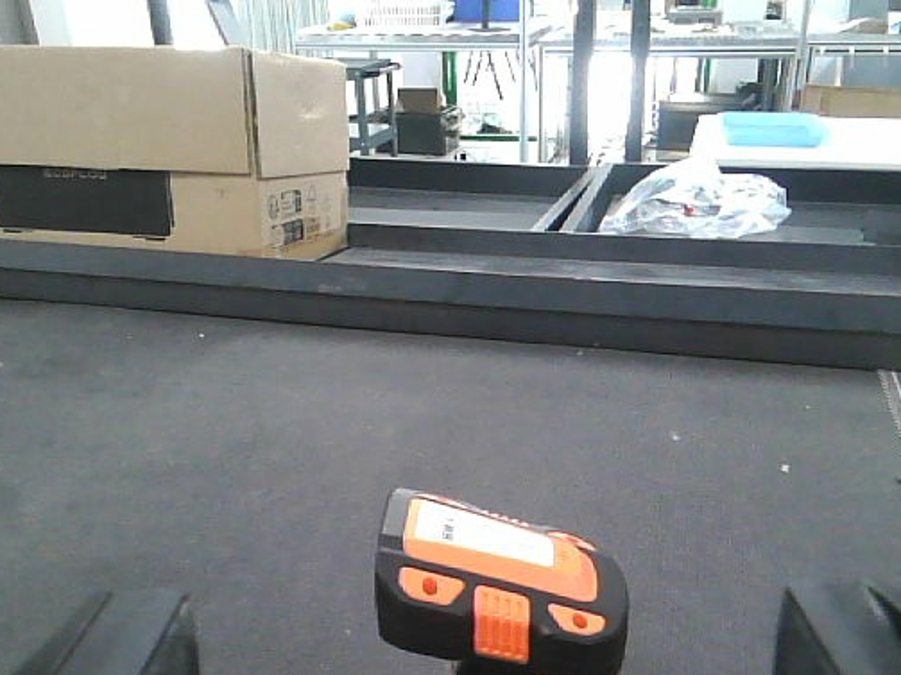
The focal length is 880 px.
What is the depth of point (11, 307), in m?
1.129
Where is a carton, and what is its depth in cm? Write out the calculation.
Pixel: (119, 128)
Opposite edges: (123, 245), (128, 46)
Span in pixels = sqrt((128 - 123)^2 + (245 - 46)^2) = 199 px
Physical span ≈ 22.8 cm
Depth = focal length * physical span / span in pixels = 880 * 22.8 / 199 = 100.8 cm
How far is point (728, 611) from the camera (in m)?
0.573
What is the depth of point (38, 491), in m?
0.732
